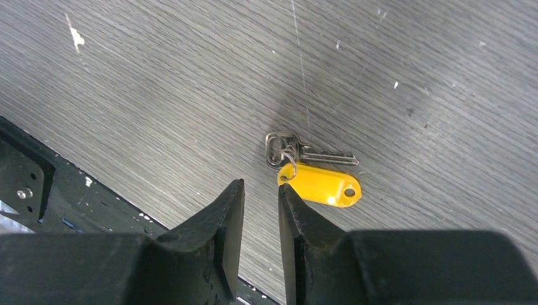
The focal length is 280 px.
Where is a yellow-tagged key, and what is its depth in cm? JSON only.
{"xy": [325, 187], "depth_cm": 15.5}
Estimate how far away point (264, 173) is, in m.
0.173
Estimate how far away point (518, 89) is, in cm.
12.0
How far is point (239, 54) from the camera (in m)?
0.151
